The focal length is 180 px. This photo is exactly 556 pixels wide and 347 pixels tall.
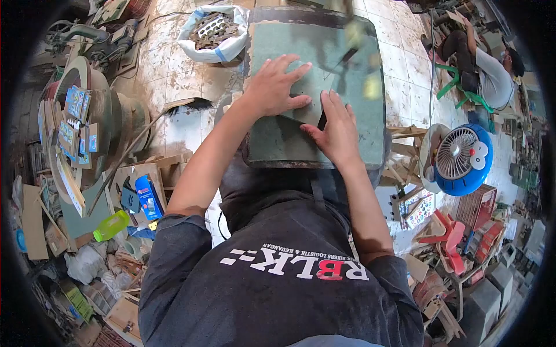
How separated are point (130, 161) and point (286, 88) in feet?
4.606

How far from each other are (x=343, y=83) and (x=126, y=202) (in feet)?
3.143

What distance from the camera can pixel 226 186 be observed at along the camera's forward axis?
497mm

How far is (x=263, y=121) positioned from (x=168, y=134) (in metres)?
0.985

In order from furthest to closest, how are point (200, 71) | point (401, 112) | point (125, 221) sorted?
1. point (401, 112)
2. point (200, 71)
3. point (125, 221)

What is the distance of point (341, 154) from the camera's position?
1.098 ft

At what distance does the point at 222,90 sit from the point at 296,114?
2.750ft

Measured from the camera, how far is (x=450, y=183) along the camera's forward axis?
1.120ft

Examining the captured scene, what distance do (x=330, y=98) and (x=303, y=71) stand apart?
0.083 meters

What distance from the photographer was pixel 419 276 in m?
1.121

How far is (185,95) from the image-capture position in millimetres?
971

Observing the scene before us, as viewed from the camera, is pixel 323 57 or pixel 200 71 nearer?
pixel 323 57

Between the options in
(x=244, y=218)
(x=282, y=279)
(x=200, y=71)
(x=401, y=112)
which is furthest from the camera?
(x=401, y=112)

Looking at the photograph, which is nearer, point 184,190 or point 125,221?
point 184,190

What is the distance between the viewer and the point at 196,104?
39.04 inches

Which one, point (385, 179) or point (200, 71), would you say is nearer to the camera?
point (200, 71)

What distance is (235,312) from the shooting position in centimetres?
15.6

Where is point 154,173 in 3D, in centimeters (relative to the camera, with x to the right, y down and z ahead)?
(-51.8, -1.3, 59.8)

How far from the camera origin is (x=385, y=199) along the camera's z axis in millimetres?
989

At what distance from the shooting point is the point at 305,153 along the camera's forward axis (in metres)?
0.408

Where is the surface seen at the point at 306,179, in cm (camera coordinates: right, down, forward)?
(6.8, 0.8, 47.0)

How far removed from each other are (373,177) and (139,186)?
2.863 feet

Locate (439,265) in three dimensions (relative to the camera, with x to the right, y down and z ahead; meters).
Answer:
(1.601, 0.894, 1.082)
